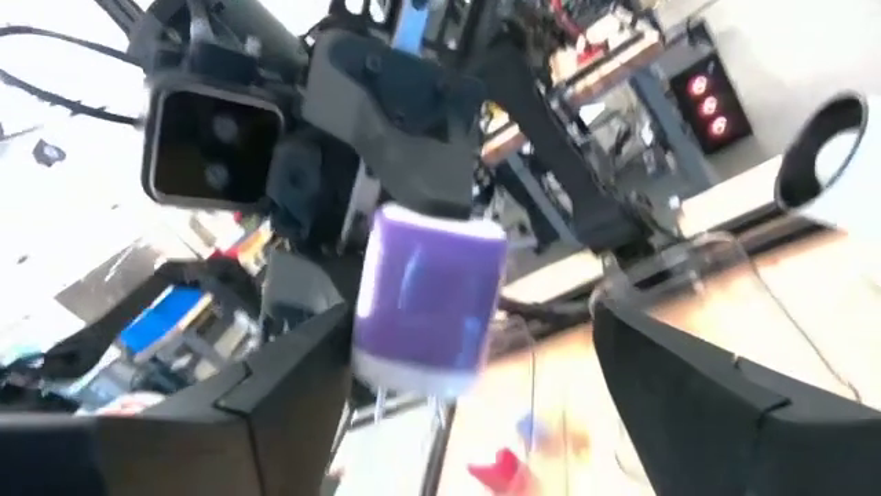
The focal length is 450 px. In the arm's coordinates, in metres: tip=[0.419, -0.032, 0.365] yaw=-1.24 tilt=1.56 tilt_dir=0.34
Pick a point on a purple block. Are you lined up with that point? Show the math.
Purple block: at (432, 256)
Going straight down, the gripper lands at: (481, 322)
Offset right in the image: about 0.005 m (measured parallel to the ground, though from here the point appears left of the landing spot)
Offset up in the image: about -0.013 m (measured parallel to the ground, though from here the point appears above the landing spot)
Image right, in the arm's axes = (cos(yaw), sin(yaw)) = (cos(-1.24), sin(-1.24)) = (0.325, -0.946)
Image up, in the arm's axes = (-sin(yaw), cos(yaw)) = (0.946, 0.325)
Move = offset right * image right + offset up * image up = 0.005 * (0.325, -0.946) + (-0.013) * (0.946, 0.325) = (-0.011, -0.009) m
New position = tip + move = (0.419, -0.032) + (-0.011, -0.009) = (0.408, -0.041) m
Distance to move = sqrt((-0.011)^2 + (-0.009)^2) = 0.014 m
Lined up (within 0.02 m)? 0.014 < 0.02, so yes
